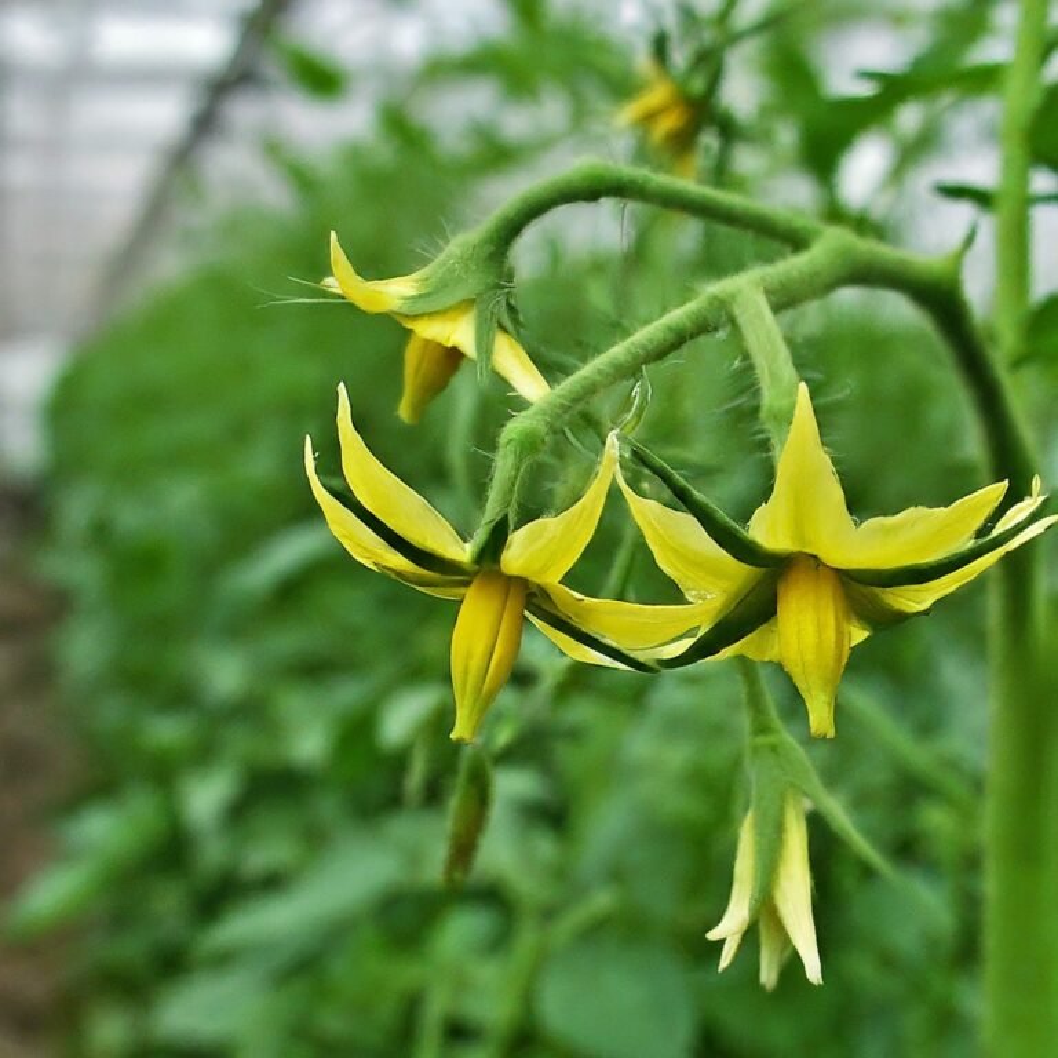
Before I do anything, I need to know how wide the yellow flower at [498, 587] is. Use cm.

2.0 cm

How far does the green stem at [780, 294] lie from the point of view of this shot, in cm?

12.4 cm

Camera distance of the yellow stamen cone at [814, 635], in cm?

11.1 cm

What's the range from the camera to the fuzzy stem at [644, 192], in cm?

12.3 cm

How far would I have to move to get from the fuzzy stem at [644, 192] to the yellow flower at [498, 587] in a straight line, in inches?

1.0 in

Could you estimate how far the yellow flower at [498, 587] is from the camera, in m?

0.113 m

